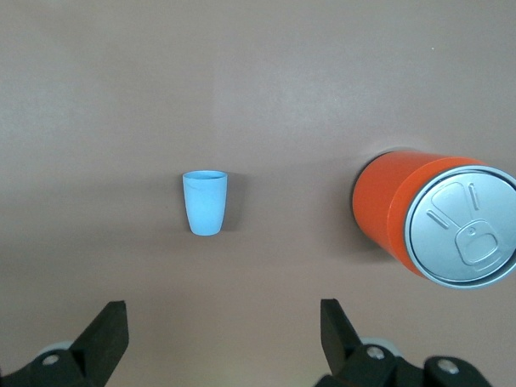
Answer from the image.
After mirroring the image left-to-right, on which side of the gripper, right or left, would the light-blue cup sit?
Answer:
right
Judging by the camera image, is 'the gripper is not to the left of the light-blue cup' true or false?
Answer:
true
